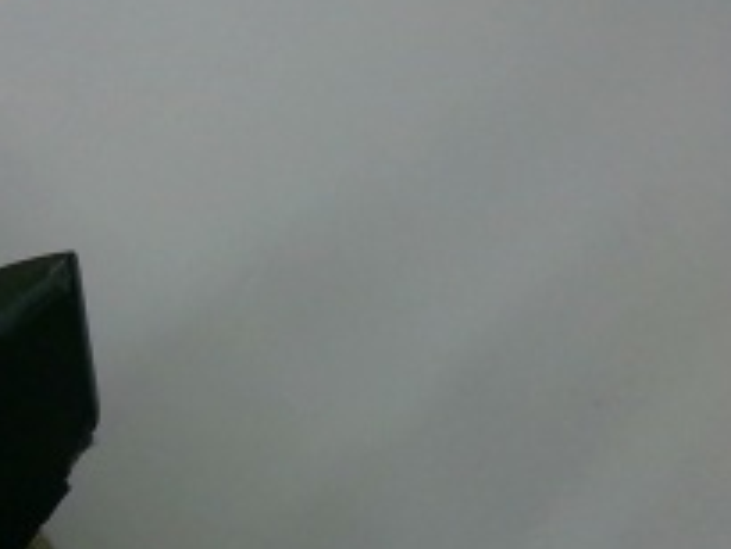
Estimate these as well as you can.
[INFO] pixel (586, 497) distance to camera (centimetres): 23
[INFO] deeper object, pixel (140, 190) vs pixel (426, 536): pixel (140, 190)
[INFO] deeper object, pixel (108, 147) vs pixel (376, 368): pixel (108, 147)
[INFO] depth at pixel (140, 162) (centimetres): 33
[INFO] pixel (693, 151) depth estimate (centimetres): 29
